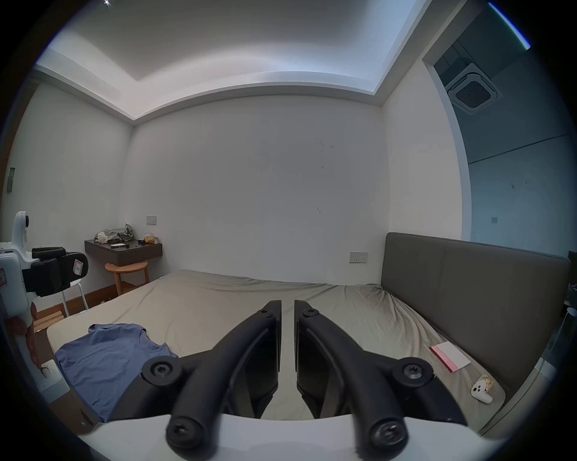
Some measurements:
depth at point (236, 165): 1.46 m.
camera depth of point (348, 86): 1.24 m.
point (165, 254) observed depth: 1.53 m.
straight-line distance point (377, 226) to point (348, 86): 1.44 m.
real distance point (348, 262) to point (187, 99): 2.43 m.
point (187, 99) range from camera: 1.32 m.
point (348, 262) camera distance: 1.44 m.
